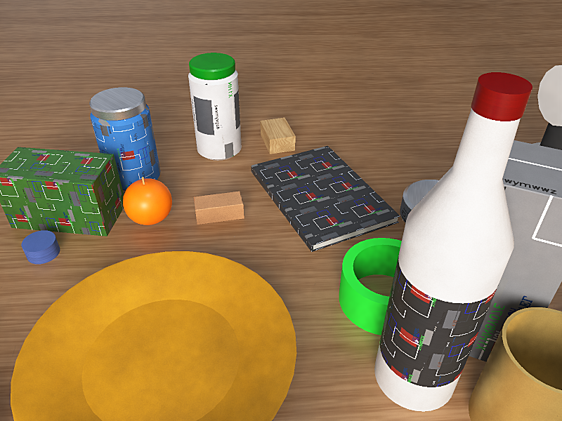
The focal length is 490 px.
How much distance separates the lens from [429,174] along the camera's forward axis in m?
0.740

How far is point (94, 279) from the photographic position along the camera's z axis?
54.2cm

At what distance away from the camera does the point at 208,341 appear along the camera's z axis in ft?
1.648

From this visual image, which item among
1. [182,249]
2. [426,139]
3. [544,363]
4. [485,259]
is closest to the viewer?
[485,259]

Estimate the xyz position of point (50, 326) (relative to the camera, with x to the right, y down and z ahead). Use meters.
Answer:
(-0.231, 0.116, 0.496)

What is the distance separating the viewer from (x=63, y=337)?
49.4cm

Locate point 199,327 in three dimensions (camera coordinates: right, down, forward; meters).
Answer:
(-0.085, 0.122, 0.516)

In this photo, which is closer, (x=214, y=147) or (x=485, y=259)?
(x=485, y=259)

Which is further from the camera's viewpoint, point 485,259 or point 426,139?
point 426,139

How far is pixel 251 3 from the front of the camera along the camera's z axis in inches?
54.26

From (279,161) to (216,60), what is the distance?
17.1 cm

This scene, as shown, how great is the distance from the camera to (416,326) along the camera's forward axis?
385 millimetres

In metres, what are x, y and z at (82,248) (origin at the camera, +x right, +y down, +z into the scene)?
(-0.246, 0.047, 0.613)

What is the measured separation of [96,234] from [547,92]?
616 mm

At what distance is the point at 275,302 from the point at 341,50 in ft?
2.514

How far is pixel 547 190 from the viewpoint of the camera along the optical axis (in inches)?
14.44

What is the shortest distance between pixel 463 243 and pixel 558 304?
299mm

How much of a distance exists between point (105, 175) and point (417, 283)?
16.23 inches

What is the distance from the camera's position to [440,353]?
0.393m

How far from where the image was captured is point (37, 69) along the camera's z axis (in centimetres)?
102.7

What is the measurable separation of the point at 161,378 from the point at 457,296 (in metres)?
0.284

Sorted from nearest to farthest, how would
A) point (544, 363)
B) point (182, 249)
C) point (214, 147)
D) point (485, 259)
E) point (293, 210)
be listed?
point (485, 259)
point (544, 363)
point (182, 249)
point (293, 210)
point (214, 147)

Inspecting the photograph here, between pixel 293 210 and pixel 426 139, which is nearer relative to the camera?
pixel 293 210
